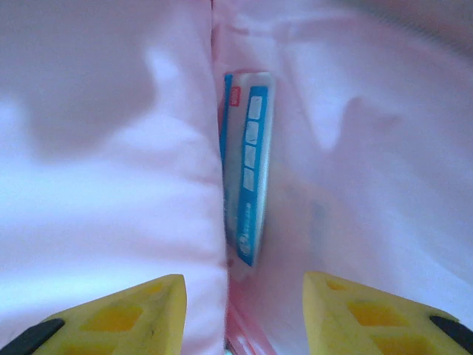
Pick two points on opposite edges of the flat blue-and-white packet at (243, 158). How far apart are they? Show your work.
Actual size ≈ 17.1 cm
Edges: (236, 261), (250, 73)
Size in pixels = √((250 − 236)² + (261 − 73)²) = 189 px
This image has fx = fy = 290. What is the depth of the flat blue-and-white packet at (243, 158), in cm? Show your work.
Depth = focal length × actual size ÷ size in pixels = 290 × 17.1 ÷ 189 = 26.2 cm
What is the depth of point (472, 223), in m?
0.127
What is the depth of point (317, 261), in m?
0.200
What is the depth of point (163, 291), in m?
0.077
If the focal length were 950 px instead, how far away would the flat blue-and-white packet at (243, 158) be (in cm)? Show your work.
Depth = focal length × actual size ÷ size in pixels = 950 × 17.1 ÷ 189 = 86.0 cm
